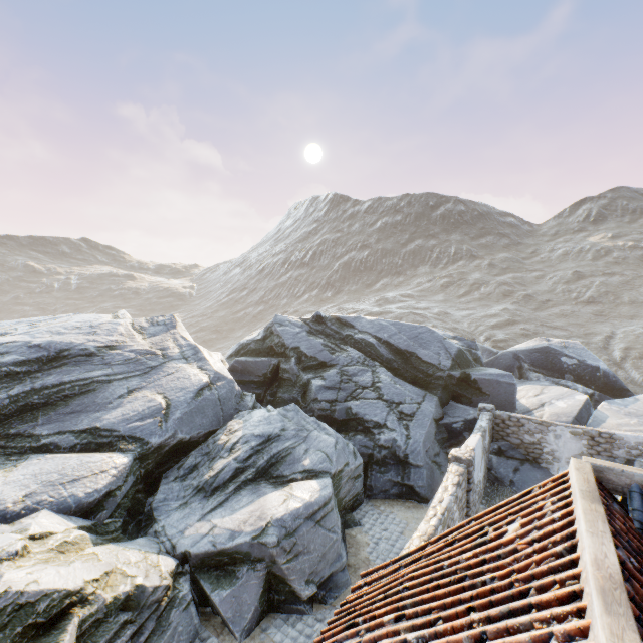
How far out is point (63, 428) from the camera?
428 inches

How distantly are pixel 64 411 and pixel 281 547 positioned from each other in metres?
9.31

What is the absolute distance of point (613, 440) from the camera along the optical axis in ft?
42.9

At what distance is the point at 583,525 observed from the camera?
9.67 ft

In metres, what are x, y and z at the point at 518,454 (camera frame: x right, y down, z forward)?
(8.97, 6.05, 14.61)

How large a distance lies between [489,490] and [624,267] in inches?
2758

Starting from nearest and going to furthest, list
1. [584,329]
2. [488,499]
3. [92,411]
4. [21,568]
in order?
1. [21,568]
2. [92,411]
3. [488,499]
4. [584,329]

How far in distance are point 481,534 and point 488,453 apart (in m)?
12.0

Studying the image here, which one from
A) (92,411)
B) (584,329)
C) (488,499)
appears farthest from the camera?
(584,329)

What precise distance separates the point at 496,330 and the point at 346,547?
39.8 meters

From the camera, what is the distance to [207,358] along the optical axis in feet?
50.9

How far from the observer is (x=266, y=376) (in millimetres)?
18703

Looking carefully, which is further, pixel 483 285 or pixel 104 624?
pixel 483 285

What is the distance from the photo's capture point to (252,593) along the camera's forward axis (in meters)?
7.99

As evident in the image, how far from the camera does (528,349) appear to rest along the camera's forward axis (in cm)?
2267

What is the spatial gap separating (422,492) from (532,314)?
4632cm

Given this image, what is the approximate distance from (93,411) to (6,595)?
24.8 ft

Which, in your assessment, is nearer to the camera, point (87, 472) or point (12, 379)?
point (87, 472)

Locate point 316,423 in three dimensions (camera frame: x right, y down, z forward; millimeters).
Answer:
(-186, 4188, 13203)

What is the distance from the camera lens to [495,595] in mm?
3059

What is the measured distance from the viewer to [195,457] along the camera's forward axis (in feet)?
38.5

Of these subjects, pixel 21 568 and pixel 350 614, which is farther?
pixel 21 568

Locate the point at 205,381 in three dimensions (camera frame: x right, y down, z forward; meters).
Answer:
(-4.96, 2.55, 13.73)
